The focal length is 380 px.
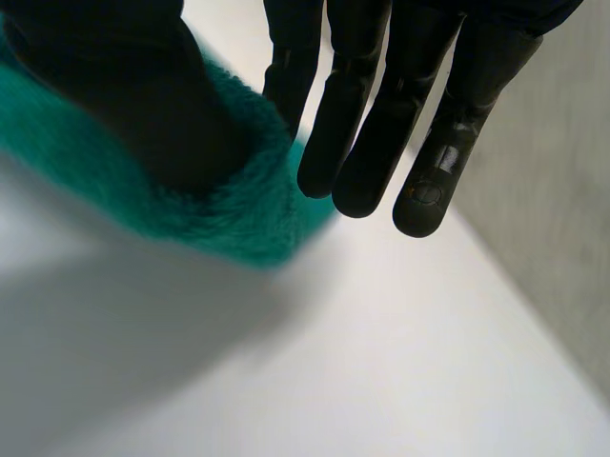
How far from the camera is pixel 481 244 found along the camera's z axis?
0.56 metres

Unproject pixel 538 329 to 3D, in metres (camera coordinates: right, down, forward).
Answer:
(0.328, 0.145, 0.516)

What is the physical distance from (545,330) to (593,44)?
1.291ft

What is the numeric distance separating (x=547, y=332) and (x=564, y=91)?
34.1 cm

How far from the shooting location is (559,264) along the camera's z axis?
54.2 centimetres

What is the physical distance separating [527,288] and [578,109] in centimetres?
26.4

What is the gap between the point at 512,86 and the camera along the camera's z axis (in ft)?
1.75

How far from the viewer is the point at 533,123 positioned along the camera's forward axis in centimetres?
52.9

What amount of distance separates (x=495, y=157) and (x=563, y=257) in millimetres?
174

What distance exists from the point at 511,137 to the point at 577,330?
0.30m

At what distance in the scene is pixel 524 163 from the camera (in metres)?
0.54

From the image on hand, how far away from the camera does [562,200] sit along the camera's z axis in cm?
52.6

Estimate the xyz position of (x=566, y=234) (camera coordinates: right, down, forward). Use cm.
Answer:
(37.8, 1.3, 53.1)

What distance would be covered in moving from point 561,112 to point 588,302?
27.1 cm

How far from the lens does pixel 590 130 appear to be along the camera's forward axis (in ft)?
1.63

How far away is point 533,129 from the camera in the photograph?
1.738 ft

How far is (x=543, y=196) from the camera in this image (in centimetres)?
53.7

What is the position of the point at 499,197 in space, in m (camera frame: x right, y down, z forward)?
(0.301, -0.042, 0.568)
